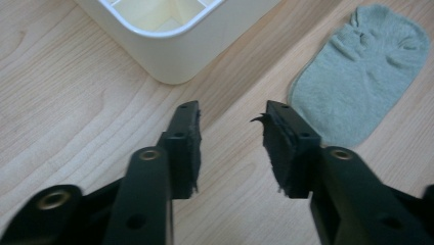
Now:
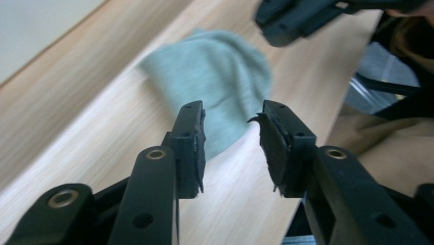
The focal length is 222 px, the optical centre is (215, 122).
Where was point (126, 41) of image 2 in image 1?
[306, 16]
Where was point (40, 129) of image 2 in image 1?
[254, 68]
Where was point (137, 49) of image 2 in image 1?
[313, 22]
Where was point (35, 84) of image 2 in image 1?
[251, 40]
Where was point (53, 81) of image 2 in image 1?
[261, 39]
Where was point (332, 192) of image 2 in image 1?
on the gripper
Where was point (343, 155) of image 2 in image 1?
on the gripper
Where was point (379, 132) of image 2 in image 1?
out of view
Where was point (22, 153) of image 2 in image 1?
[245, 81]
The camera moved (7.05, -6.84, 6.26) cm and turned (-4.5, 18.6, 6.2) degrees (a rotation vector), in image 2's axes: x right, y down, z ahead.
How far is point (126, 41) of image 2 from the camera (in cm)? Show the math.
In image 1: (306, 16)
Lens distortion: small
Without the rotation = (306, 16) rotated by (4.5, -18.6, -6.2) degrees = (219, -4)
Disparity in x = 219 - 126 = 93 px
Pixels from centre = 219 - 215 = 4 px
Depth = (focal length * move right - pixels from centre * move ahead) / disparity = (222 * 7.05 - 4 * 6.26) / 93 = (1565.1 - 25.04) / 93 = 1540.06 / 93 = 16.6 cm
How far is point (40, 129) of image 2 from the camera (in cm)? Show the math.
In image 1: (254, 68)
Lens distortion: small
Without the rotation = (254, 68) rotated by (4.5, -18.6, -6.2) degrees = (174, 49)
Disparity in x = 174 - 40 = 134 px
Pixels from centre = 174 - 215 = -41 px
Depth = (focal length * move right - pixels from centre * move ahead) / disparity = (222 * 7.05 - (-41) * 6.26) / 134 = (1565.1 - (-256.66)) / 134 = 1821.76 / 134 = 13.6 cm
